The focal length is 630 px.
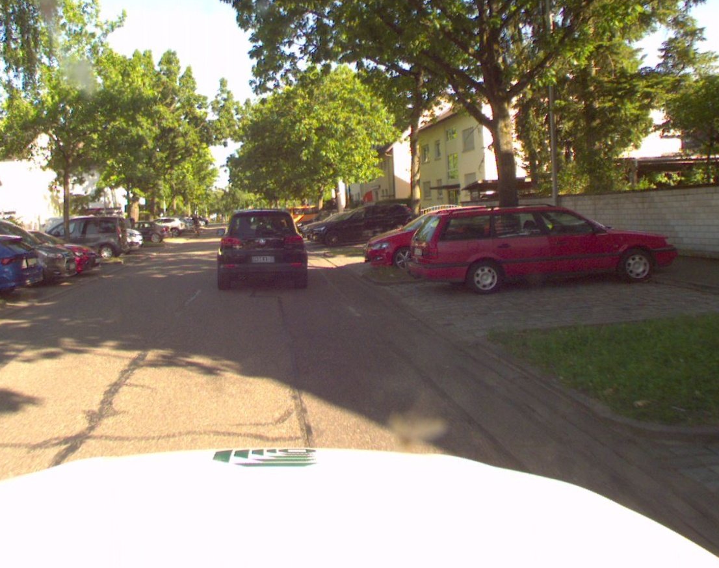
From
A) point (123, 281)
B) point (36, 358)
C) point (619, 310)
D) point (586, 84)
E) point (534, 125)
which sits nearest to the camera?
point (36, 358)

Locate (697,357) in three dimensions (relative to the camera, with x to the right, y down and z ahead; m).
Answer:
(2.70, 0.55, 5.82)

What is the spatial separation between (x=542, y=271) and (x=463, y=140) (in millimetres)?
31330

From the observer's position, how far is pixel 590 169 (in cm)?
1748

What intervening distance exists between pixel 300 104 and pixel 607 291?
31.1 meters

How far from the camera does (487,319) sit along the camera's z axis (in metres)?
9.24

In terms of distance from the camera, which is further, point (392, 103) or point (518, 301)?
point (392, 103)

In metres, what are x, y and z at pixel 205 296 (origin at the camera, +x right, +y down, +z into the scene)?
(-3.06, 0.26, 12.09)

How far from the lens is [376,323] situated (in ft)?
30.3

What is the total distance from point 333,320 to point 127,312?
3824 millimetres

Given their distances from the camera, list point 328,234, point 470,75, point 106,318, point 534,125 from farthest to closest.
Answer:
point 328,234 → point 534,125 → point 470,75 → point 106,318

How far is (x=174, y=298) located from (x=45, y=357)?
15.9 feet

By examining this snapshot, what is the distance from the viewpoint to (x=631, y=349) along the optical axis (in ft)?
21.2

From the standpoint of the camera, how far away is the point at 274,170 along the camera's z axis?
185 feet

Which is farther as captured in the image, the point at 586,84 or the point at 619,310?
the point at 586,84

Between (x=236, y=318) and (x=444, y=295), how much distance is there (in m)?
3.94

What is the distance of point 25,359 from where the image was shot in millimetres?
7229

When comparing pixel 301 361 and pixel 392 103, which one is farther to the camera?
pixel 392 103

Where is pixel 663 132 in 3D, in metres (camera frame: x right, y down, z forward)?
(6.23, -3.22, 14.20)

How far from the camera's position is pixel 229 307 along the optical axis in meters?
10.8

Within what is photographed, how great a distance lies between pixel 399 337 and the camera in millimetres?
8261

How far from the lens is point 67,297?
14.0 meters

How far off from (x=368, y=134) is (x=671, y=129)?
2596 centimetres
